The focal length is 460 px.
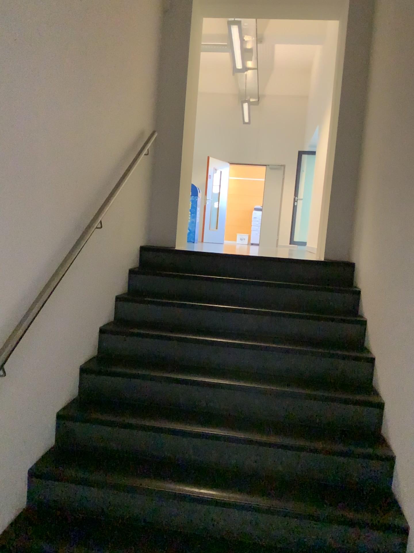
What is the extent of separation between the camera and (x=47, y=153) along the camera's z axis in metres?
1.96

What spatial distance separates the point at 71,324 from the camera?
7.86ft

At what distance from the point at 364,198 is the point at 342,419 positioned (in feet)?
5.21

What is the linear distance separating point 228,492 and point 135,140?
2282mm

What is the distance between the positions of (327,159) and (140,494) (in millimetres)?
2841

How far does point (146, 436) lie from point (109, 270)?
1.13 meters

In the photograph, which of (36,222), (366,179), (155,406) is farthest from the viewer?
(366,179)

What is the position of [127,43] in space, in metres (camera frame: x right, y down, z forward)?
(-0.50, -1.43, 2.89)

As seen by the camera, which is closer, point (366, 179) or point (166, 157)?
point (366, 179)

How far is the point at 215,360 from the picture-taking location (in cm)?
274

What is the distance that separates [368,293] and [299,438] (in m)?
1.07

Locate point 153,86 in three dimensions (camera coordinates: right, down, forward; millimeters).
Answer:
(-416, -1441, 3594)

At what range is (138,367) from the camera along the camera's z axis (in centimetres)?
270

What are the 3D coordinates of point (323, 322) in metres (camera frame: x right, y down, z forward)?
(0.77, 0.34, 3.03)

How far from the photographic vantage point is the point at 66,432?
228cm

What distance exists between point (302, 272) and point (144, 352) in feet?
4.33

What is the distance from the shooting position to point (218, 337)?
290 centimetres

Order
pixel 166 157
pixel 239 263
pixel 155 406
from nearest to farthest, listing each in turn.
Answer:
pixel 155 406
pixel 239 263
pixel 166 157

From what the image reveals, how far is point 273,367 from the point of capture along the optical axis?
2.70 m

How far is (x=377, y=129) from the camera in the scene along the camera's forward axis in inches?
116

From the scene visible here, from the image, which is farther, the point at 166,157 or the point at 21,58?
the point at 166,157

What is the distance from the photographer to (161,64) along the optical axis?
3689mm

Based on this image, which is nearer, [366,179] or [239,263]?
[366,179]
